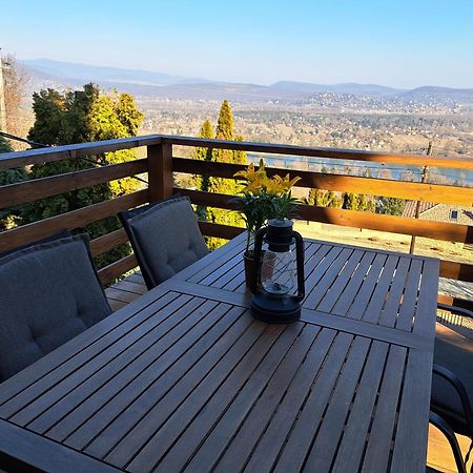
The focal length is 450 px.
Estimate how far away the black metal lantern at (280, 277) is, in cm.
142.1
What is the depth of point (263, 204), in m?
1.513
